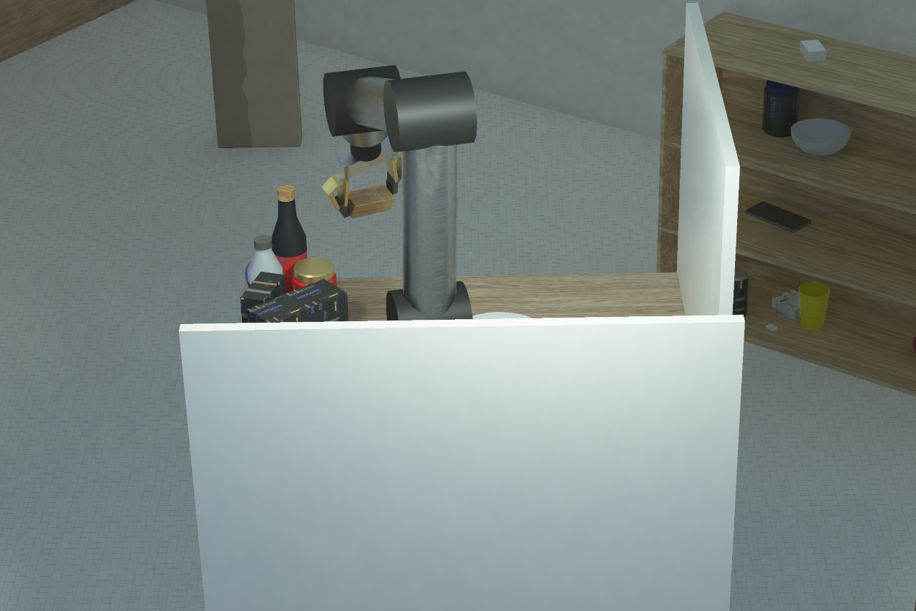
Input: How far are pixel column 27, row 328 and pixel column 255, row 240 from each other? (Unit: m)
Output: About 2.13 m, straight-line.
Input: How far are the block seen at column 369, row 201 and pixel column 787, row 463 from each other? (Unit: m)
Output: About 1.62 m, straight-line.
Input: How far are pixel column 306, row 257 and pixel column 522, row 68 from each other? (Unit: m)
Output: About 3.05 m, straight-line.
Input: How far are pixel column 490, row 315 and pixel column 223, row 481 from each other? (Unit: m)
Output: About 0.70 m, straight-line.
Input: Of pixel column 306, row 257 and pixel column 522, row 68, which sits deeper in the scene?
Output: It would be pixel column 522, row 68.
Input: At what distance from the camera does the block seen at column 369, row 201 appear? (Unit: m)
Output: 3.79 m, roughly.
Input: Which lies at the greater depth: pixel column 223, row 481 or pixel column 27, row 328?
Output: I'd go with pixel column 27, row 328.
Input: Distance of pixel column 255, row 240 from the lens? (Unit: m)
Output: Approximately 3.64 m.
